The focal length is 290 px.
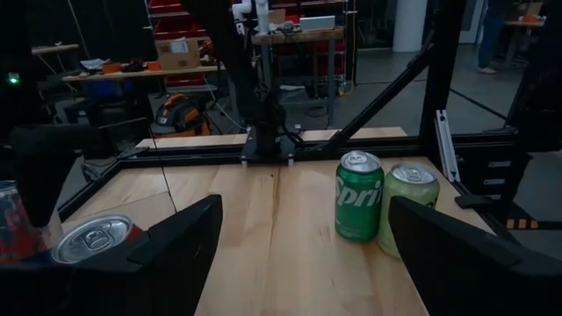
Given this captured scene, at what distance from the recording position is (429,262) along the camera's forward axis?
83 millimetres

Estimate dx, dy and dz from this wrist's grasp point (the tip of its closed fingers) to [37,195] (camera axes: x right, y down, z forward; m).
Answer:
(-0.229, 0.012, 0.141)

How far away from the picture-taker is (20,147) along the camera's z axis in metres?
0.23

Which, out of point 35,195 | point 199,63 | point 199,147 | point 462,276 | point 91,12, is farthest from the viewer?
point 91,12

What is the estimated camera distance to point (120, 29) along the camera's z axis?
13.503 ft

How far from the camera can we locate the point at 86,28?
410.6 cm

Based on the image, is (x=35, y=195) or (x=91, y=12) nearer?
(x=35, y=195)

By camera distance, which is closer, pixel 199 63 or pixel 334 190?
pixel 334 190

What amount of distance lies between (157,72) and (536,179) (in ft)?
10.40

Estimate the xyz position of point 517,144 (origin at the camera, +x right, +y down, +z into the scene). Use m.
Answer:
(0.516, -0.035, 0.618)

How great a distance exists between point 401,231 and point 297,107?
11.498 ft

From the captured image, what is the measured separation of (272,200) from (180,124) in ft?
6.10

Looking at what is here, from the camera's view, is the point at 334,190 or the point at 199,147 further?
the point at 199,147

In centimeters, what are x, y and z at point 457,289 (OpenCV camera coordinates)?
(4.5, 3.3, 7.2)

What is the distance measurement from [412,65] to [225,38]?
1.206 ft

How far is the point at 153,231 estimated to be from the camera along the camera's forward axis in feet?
0.24

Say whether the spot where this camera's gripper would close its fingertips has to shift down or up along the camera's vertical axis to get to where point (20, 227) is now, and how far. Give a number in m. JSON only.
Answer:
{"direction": "down", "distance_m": 0.041}

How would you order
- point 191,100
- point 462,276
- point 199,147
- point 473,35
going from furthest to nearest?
point 473,35 → point 191,100 → point 199,147 → point 462,276

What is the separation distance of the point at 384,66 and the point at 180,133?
4.01m

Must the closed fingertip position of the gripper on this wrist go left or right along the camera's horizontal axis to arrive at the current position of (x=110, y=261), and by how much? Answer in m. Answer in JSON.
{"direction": "left", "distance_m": 0.046}

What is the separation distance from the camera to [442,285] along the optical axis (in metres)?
0.08

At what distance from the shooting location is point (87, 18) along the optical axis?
406.8cm

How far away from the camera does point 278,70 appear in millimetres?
3371

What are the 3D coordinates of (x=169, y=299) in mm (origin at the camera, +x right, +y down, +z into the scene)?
(-27, 33, 68)

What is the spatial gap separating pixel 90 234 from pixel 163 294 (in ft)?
0.66

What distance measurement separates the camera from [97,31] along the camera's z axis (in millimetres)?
4117

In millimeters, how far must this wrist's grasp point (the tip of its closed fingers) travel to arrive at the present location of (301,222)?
373
